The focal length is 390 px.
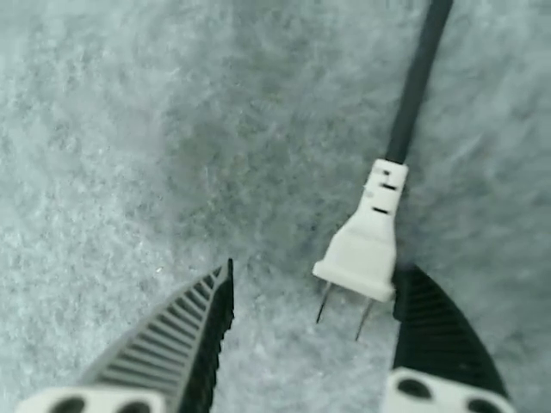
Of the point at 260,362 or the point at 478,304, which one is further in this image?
the point at 260,362

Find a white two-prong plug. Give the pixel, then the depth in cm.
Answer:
(366,245), 11.3 cm

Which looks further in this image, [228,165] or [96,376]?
[228,165]

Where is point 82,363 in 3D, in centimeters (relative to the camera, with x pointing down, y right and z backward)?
(6.9, -8.4, -17.2)

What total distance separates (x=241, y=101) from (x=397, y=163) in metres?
0.052

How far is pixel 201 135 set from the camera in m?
0.131

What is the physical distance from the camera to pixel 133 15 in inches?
5.16

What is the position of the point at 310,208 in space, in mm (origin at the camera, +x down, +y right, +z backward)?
(0, 12, -124)

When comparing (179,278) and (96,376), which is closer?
(96,376)

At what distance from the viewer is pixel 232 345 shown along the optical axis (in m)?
0.144

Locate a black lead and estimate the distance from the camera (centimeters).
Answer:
[418, 77], 10.6 centimeters

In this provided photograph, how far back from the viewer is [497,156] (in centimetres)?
10.4

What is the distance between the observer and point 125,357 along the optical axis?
0.083 meters

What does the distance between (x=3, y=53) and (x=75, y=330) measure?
11.7cm

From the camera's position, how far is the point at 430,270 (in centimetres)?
11.6

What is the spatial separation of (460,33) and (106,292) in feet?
0.500

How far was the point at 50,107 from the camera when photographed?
150mm

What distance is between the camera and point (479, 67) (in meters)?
0.101

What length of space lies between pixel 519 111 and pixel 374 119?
0.119 feet
